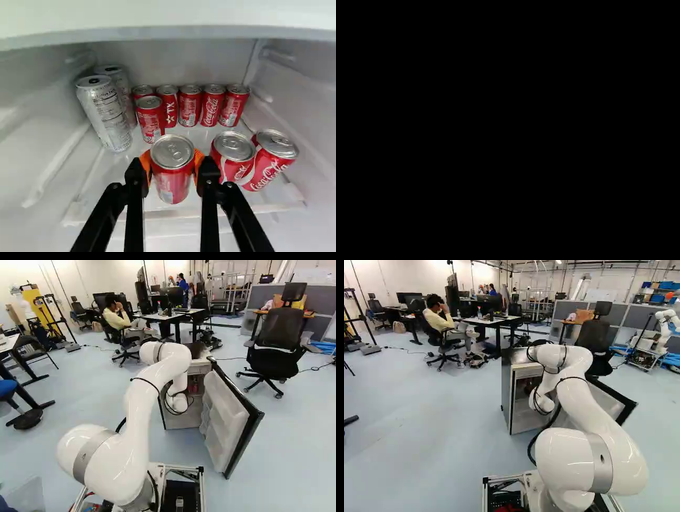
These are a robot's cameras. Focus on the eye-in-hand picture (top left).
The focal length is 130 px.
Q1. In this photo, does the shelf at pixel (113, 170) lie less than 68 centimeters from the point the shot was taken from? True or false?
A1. True

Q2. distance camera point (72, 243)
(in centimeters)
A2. Its depth is about 20 centimeters.

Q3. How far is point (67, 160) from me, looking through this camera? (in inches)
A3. Depth: 8 inches.

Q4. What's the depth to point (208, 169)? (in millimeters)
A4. Estimated at 123 millimeters.

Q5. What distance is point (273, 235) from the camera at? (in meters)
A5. 0.24 meters, roughly.

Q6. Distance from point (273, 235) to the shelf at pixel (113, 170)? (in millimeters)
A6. 356 millimeters

